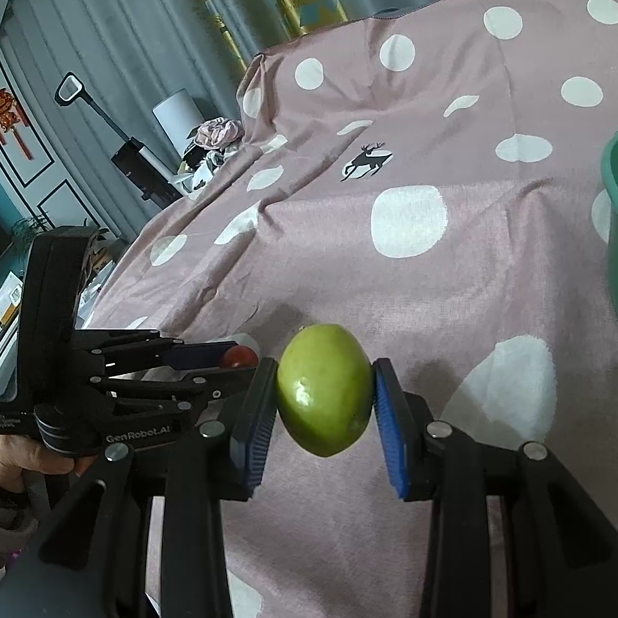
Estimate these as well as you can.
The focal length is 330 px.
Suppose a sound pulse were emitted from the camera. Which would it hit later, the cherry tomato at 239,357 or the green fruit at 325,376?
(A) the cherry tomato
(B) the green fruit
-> (A)
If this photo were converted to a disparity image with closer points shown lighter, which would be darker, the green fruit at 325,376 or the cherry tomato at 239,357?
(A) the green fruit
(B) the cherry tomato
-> (B)
